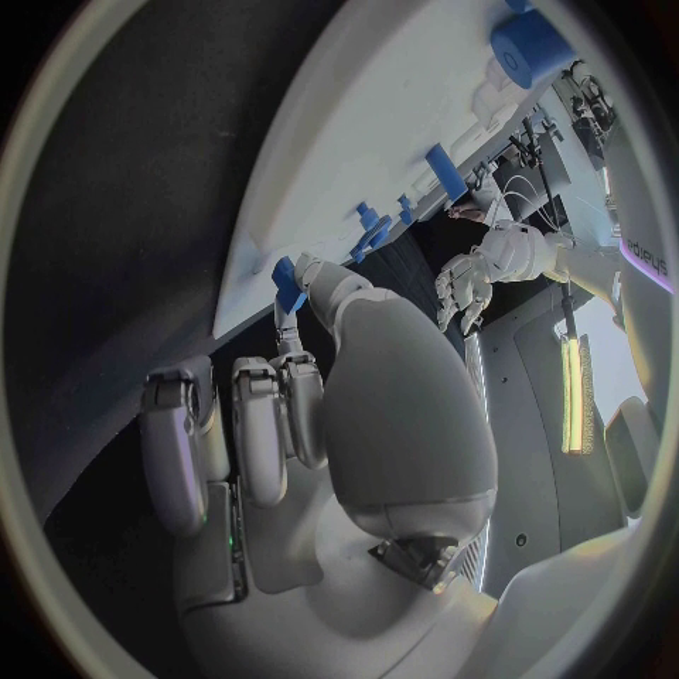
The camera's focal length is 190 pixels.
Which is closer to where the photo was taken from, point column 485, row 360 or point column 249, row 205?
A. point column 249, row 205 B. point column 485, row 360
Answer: A.
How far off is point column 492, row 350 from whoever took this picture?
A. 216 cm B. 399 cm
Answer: A.
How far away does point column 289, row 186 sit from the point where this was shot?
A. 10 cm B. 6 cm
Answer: B.
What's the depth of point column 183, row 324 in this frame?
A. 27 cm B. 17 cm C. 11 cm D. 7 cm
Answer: C.
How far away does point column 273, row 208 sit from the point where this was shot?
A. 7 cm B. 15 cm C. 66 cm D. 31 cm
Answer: A.
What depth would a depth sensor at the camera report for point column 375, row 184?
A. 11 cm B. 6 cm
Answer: A.
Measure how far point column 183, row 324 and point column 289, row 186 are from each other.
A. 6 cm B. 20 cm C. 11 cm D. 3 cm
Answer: C.
